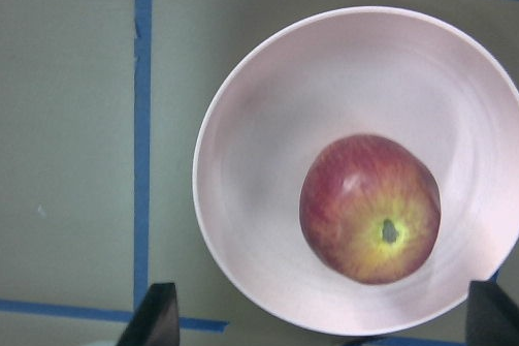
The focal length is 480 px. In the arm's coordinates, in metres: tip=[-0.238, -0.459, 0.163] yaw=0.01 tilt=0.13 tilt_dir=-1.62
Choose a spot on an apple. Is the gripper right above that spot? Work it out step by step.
Apple: at (370, 197)
Where the gripper would land: (313, 194)
Error right in the image ≈ 0.026 m
Error up in the image ≈ 0.004 m
Image right, in the arm's axes = (cos(yaw), sin(yaw)) = (cos(0.01), sin(0.01)) = (1.000, 0.010)
Image up, in the arm's axes = (-sin(yaw), cos(yaw)) = (-0.010, 1.000)
Move = error right × image right + error up × image up = 0.026 × (1.000, 0.010) + 0.004 × (-0.010, 1.000) = (0.026, 0.004) m
Goal = tip + move = (-0.238, -0.459) + (0.026, 0.004) = (-0.212, -0.455) m
Distance to move = √(0.026² + 0.004²) = 0.026 m
Lined up (within 0.02 m)? 0.026 ≥ 0.02, so no
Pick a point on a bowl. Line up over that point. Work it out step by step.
Bowl: at (393, 73)
Where the gripper would land: (313, 194)
Error right in the image ≈ 0.047 m
Error up in the image ≈ 0.054 m
Image right, in the arm's axes = (cos(yaw), sin(yaw)) = (cos(0.01), sin(0.01)) = (1.000, 0.010)
Image up, in the arm's axes = (-sin(yaw), cos(yaw)) = (-0.010, 1.000)
Move = error right × image right + error up × image up = 0.047 × (1.000, 0.010) + 0.054 × (-0.010, 1.000) = (0.046, 0.054) m
Goal = tip + move = (-0.238, -0.459) + (0.046, 0.054) = (-0.192, -0.405) m
Distance to move = √(0.046² + 0.054²) = 0.071 m
Lined up before moving (within 0.02 m)? 0.071 ≥ 0.02, so no
